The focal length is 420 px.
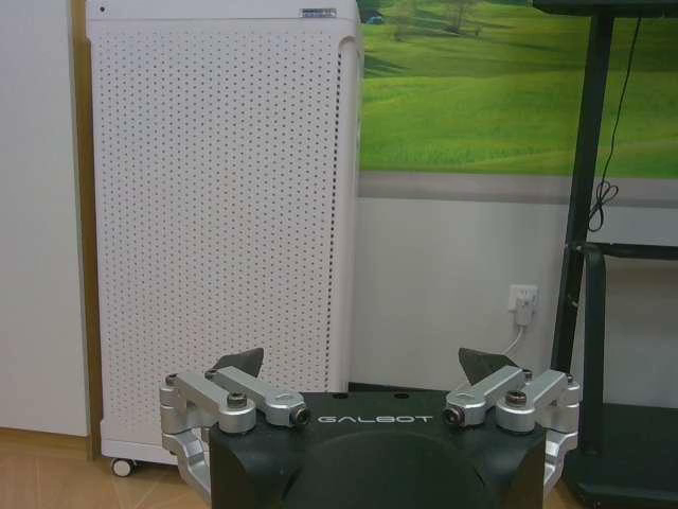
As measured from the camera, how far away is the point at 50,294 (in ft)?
3.164

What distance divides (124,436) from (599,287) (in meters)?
1.196

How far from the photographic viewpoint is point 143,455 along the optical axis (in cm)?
96.1

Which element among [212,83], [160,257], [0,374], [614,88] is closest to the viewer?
[212,83]

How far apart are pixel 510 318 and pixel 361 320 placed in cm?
47.5

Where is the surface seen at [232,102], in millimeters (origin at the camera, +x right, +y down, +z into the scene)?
(-216, -317, 828)

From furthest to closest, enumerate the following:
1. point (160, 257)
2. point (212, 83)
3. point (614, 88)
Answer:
point (614, 88), point (160, 257), point (212, 83)

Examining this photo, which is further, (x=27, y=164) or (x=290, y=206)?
(x=27, y=164)

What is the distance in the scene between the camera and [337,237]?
845 millimetres

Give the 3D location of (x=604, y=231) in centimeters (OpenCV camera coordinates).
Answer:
(80.1, -9.0, 125.8)

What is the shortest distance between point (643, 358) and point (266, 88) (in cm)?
135.4

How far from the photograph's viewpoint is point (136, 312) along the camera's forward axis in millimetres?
921

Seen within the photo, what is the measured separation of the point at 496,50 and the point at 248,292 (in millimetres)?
1011

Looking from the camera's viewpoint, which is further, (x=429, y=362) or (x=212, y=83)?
(x=429, y=362)

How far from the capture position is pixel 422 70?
1.259 meters

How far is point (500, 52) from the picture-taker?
4.013 feet

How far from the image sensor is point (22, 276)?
3.172ft

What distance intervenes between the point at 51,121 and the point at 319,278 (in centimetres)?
68.3

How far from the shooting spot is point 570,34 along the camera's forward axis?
3.911ft

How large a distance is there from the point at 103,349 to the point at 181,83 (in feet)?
2.010

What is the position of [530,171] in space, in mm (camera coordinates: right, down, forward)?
(574, -273, 1259)

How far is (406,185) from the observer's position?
1.313 metres
